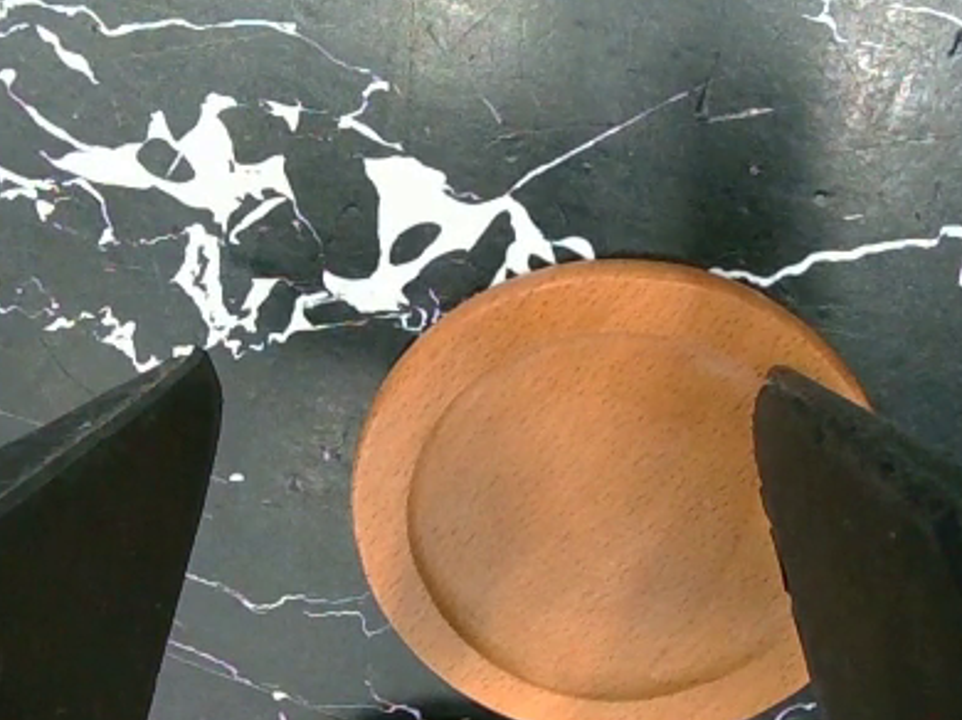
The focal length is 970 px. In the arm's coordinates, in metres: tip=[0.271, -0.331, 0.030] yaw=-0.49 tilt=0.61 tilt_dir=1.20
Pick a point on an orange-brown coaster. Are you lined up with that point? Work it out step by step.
Orange-brown coaster: at (568, 548)
Spot straight below the gripper: (484, 372)
Gap right in the picture ~ 0.014 m
Gap up in the picture ~ -0.031 m
Picture right, in the arm's axes = (cos(yaw), sin(yaw)) = (cos(-0.49), sin(-0.49)) = (0.882, -0.471)
Picture up, in the arm's axes = (-sin(yaw), cos(yaw)) = (0.471, 0.882)
Move = gap right * picture right + gap up * picture up = 0.014 * (0.882, -0.471) + (-0.031) * (0.471, 0.882) = (-0.002, -0.034) m
New position = tip + move = (0.271, -0.331) + (-0.002, -0.034) = (0.269, -0.365) m
Distance to move = sqrt((-0.002)**2 + (-0.034)**2) = 0.034 m
Lined up (within 0.02 m)? 0.034 >= 0.02, so no
